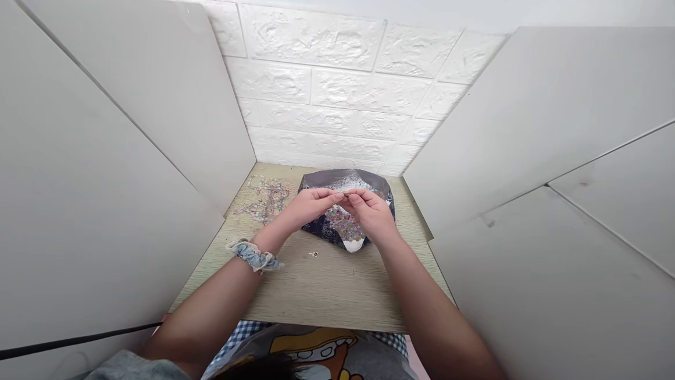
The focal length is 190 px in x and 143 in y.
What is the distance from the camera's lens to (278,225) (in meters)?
0.244

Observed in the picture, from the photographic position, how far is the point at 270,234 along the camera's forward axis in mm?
240

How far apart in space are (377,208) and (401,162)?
251mm

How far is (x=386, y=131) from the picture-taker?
1.291 ft

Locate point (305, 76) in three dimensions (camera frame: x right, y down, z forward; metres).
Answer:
(-0.054, -0.250, 0.294)

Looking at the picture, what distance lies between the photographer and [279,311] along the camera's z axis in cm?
25.7

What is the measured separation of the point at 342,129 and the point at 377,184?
191 mm

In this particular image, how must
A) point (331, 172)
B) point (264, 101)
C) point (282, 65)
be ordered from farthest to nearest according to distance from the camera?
point (331, 172) → point (264, 101) → point (282, 65)

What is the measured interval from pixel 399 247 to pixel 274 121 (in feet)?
1.243

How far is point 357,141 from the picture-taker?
1.364 feet

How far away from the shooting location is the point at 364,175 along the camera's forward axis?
17.52 inches

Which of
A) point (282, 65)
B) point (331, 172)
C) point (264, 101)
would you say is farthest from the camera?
point (331, 172)

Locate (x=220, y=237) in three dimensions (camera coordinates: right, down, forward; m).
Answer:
(-0.207, 0.111, 0.315)

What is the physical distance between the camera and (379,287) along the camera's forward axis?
0.303 metres

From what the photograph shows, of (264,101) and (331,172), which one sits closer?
(264,101)

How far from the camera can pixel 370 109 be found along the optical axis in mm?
345

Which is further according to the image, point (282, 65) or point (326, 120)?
point (326, 120)

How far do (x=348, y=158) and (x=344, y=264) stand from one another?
30.8cm

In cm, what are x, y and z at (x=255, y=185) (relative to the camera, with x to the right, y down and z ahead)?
(-19.1, -1.5, 41.6)

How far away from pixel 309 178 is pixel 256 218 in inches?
6.29

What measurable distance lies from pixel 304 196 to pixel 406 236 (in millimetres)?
245

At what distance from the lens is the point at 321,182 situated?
43.2cm
